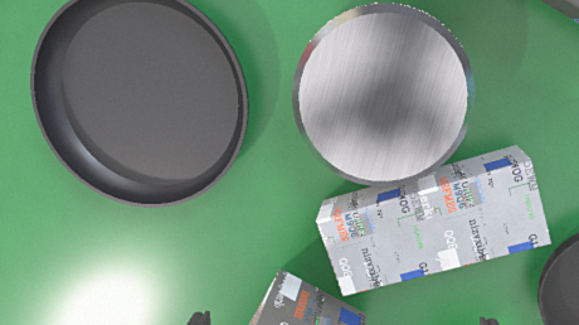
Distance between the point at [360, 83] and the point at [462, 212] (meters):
0.079
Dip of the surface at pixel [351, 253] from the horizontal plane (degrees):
0
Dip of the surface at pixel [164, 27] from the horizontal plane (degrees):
0
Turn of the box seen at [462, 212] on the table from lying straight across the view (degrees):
20
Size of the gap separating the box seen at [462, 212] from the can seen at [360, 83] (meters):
0.005
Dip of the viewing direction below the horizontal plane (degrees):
72
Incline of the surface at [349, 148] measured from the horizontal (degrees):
0
